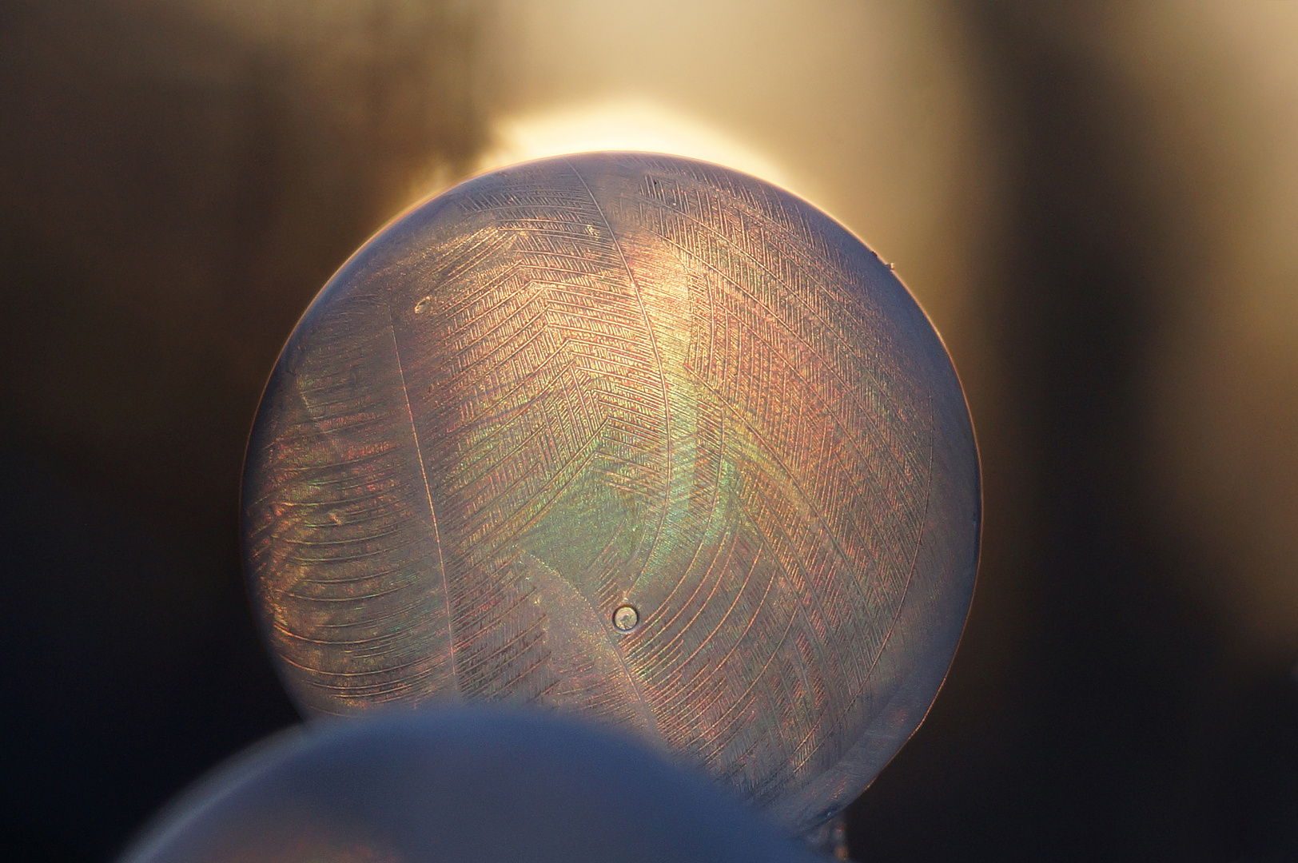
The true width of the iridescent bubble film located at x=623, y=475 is 3.9 cm.
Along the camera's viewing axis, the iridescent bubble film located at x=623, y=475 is 5.5 cm out.
